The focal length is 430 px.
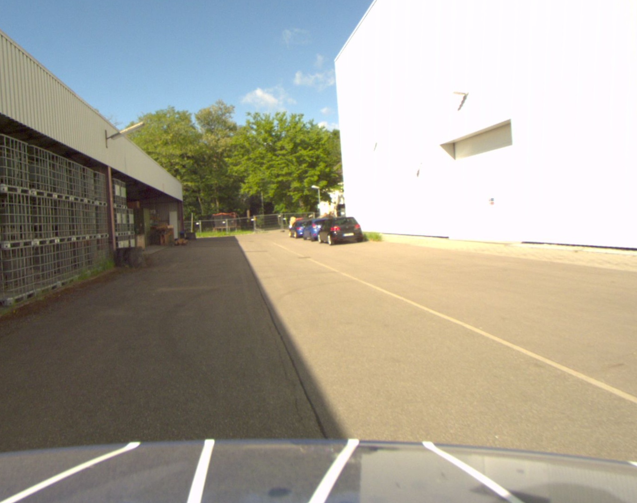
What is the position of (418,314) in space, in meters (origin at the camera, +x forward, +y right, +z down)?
(7.96, 1.53, 1.05)

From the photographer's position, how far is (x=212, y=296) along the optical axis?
961 cm

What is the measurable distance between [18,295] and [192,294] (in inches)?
160

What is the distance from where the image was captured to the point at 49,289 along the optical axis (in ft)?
30.4

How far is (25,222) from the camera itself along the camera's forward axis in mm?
8124

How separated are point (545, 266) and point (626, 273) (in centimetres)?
180

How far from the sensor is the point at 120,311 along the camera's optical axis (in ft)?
25.8

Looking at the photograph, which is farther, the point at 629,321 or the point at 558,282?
the point at 558,282

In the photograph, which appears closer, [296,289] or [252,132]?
[296,289]

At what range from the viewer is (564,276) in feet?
36.0

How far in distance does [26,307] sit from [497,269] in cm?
1133

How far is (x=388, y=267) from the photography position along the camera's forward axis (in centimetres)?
1426

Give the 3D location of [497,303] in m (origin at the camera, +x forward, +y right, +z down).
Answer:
(8.56, 2.93, 0.88)

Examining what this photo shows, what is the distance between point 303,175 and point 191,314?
4734 cm

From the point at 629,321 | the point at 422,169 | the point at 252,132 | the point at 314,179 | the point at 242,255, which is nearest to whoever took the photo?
the point at 629,321

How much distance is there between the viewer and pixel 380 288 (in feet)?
35.0

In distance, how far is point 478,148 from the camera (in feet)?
64.9

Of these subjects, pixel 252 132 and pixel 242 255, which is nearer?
pixel 242 255

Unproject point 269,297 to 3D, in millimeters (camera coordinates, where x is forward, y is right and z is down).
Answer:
(9419, -1177, 1001)

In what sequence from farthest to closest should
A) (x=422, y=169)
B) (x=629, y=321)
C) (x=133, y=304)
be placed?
(x=422, y=169) > (x=133, y=304) > (x=629, y=321)

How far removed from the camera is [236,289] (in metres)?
10.4

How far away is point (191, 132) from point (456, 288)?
152 ft

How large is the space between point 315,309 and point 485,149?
13831 mm
